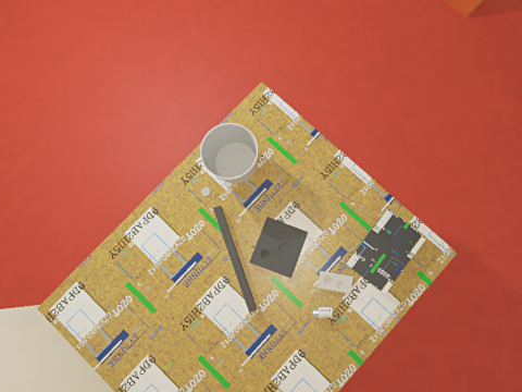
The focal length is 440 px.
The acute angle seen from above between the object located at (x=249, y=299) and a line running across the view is 70°.
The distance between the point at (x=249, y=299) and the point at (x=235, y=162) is 37.5 cm.
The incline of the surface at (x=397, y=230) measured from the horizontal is 0°.
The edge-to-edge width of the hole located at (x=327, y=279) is 2.2 cm.
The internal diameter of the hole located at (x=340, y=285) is 2.2 cm.
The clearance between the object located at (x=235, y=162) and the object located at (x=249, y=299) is 6.6 cm.
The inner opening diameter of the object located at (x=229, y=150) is 14.0 cm.
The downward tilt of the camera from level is 78°.
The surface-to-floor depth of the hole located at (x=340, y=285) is 0.5 cm.
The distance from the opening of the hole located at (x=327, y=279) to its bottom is 0.8 cm.
